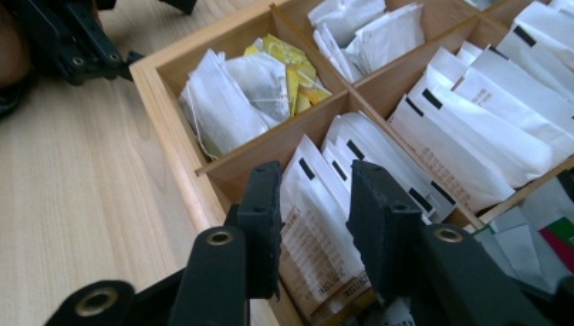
[request] Do you think point <509, 157> or point <237, 172> is closer to the camera?
[reply] point <509, 157>
[request] Do you think point <289, 108> or the white tea sachet near <317, 235> is closer to the camera?
[reply] white tea sachet near <317, 235>
[request] Do you think point <155, 30> or point <145, 140> is closer to the camera?
[reply] point <145, 140>
[request] Do you think point <340, 29> or point <39, 124> is closer to the camera?
[reply] point <340, 29>
[request] Estimate how far point <39, 124> lies from the white tea sachet near <317, 235> in the physical scene. Measure in centimetres.
[reply] 26.1
[request] Based on this photo, what's the distance between point <145, 140> and point <509, 157>? Measure in centimetres.
[reply] 22.0
